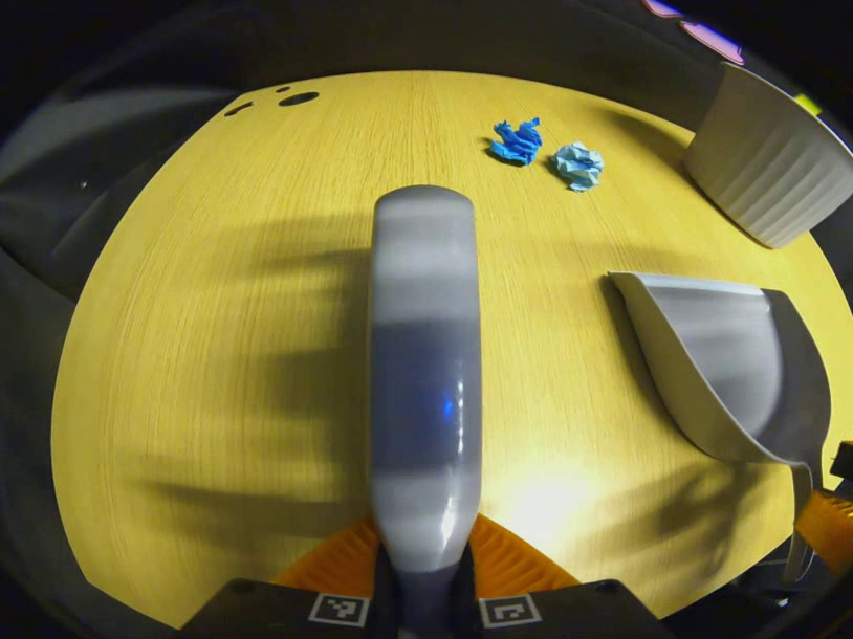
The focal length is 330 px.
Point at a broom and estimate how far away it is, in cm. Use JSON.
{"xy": [424, 367], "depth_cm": 10.4}
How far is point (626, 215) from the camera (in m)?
0.214
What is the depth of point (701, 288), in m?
0.192
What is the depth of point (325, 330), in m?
0.171
